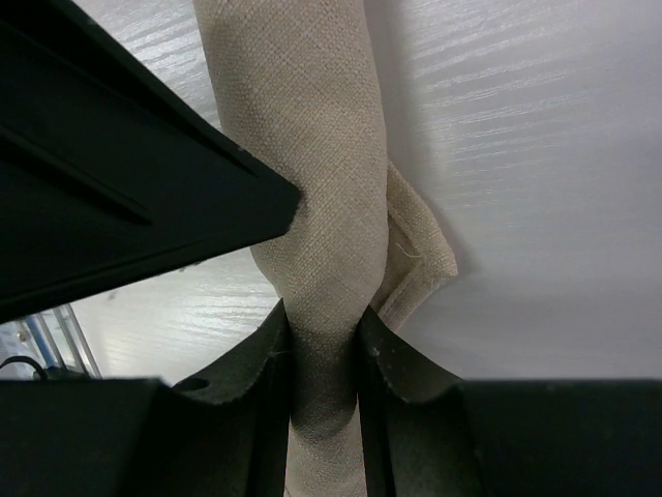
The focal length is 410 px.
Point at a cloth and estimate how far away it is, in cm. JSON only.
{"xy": [291, 62], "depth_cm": 9.7}
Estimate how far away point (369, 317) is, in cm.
12.6
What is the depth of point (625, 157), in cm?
9.6
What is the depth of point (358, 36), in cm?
10.1
